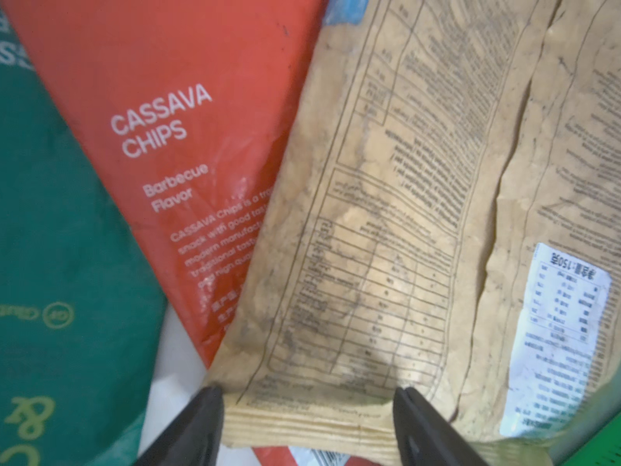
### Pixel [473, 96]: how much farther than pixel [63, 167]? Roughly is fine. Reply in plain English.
The range offset of pixel [473, 96] beyond pixel [63, 167] is 38 millimeters.

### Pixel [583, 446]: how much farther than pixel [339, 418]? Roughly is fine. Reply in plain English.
The range offset of pixel [583, 446] beyond pixel [339, 418] is 99 millimeters.

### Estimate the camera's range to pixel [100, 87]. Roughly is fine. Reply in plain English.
From where the picture was taken, pixel [100, 87] is about 75 millimeters away.

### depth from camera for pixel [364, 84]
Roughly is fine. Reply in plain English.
From where the picture was taken, pixel [364, 84] is about 88 millimeters away.

